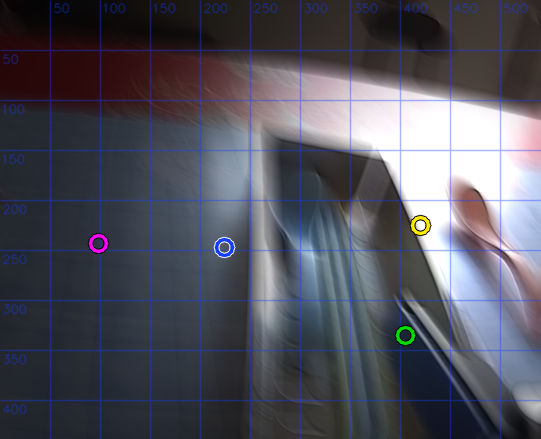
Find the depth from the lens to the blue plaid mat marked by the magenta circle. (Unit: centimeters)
24.5 centimetres

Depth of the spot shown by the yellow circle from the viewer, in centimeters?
26.1 centimetres

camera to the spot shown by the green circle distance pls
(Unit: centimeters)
10.3 centimetres

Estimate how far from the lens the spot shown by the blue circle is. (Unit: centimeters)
27.1 centimetres

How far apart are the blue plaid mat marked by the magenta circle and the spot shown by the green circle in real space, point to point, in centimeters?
18.7 centimetres

